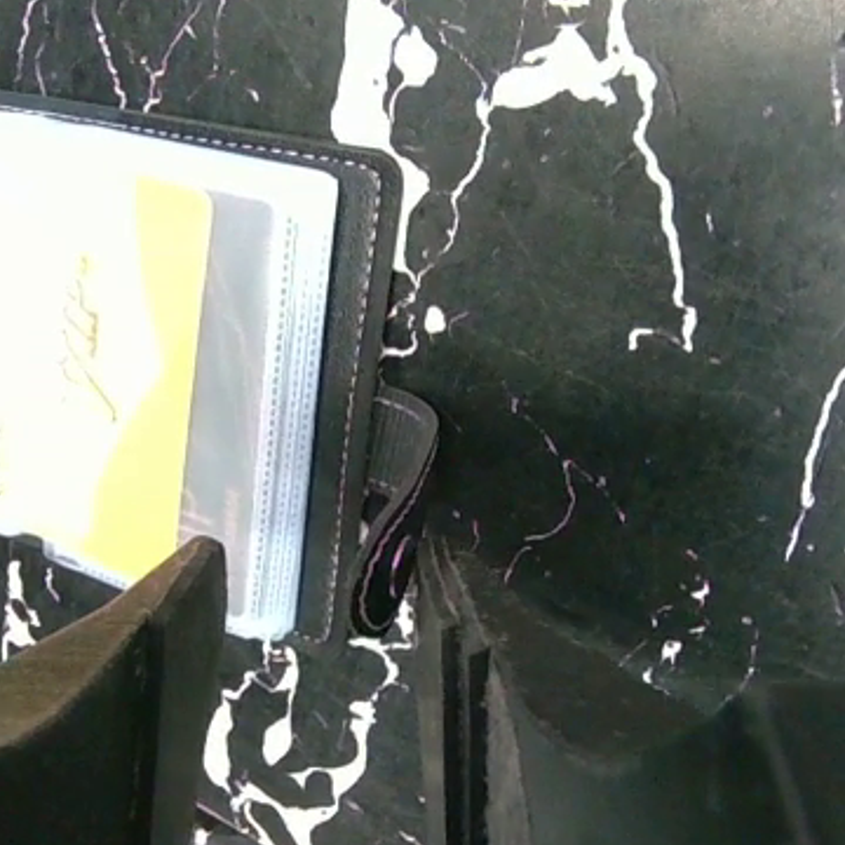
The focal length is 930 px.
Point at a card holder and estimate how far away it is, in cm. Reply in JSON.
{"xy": [66, 303], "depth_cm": 18.2}
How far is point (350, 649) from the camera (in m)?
0.198
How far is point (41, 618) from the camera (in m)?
0.238
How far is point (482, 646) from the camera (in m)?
0.094
